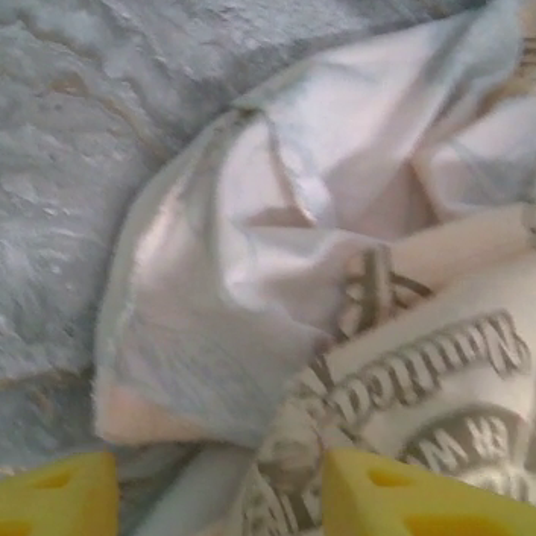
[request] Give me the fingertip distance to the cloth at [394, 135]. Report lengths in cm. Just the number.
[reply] 17.5
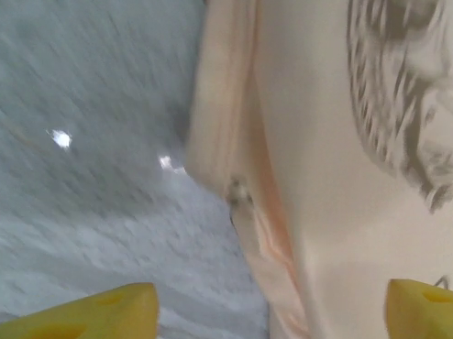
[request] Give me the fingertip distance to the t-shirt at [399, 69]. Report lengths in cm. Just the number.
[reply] 7.5
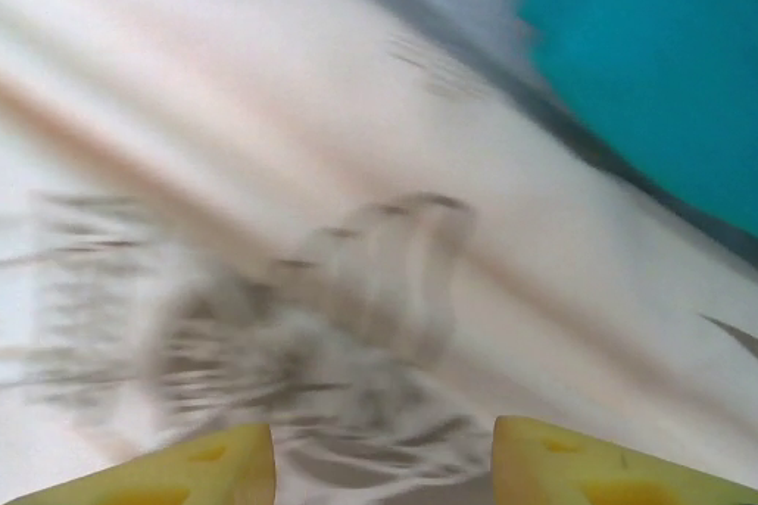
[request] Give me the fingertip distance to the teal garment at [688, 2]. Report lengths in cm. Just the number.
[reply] 8.8
